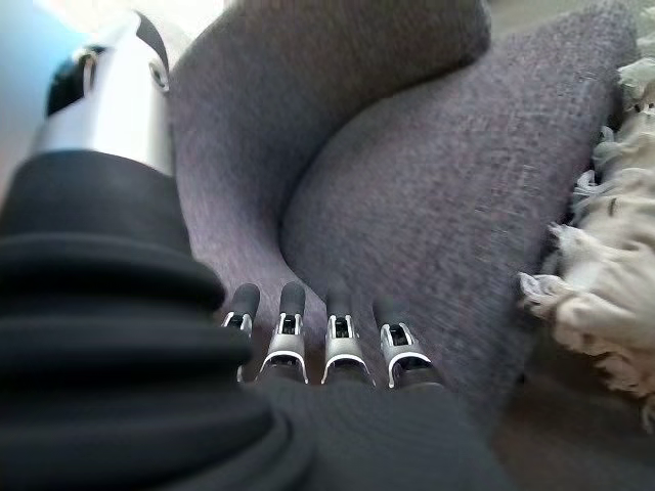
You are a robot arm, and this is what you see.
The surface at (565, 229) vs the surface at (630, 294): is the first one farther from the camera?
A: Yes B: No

A

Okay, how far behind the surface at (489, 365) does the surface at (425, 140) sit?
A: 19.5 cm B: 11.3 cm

A

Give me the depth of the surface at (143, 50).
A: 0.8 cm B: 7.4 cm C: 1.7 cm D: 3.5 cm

B

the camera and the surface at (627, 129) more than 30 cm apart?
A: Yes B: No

A

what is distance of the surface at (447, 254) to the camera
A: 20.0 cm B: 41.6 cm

B

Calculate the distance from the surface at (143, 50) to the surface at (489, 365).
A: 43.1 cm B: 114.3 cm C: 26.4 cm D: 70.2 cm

A

